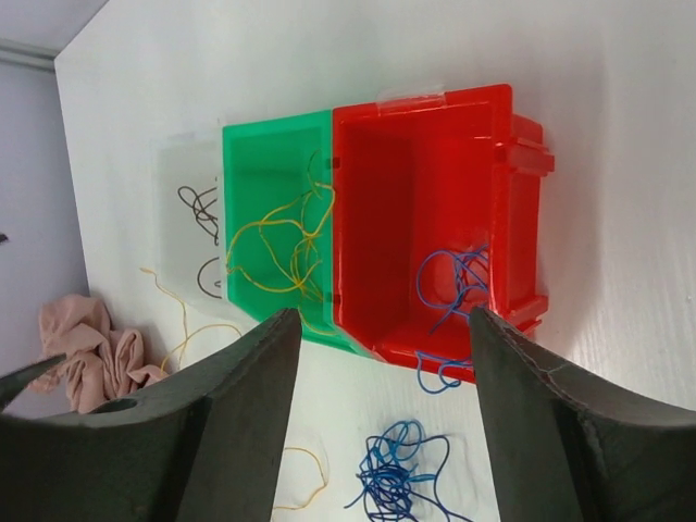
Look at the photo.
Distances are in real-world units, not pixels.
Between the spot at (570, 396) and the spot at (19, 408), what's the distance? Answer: 89.2 centimetres
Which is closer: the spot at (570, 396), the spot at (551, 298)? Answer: the spot at (570, 396)
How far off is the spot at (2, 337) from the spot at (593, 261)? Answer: 83.1 centimetres
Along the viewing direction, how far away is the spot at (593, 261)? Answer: 27.3 centimetres
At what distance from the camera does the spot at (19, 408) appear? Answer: 75.7 centimetres
